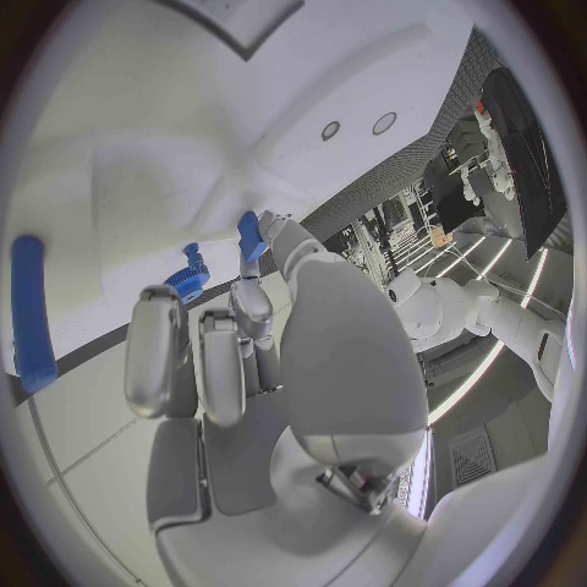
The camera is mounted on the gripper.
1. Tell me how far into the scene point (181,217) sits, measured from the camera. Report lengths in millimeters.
It's roughly 86 millimeters from the lens.
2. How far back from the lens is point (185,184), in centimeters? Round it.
7 centimeters, roughly.
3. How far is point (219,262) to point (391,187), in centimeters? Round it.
Just about 40 centimeters.
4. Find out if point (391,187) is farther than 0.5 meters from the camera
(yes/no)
no
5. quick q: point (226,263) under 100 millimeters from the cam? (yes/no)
no
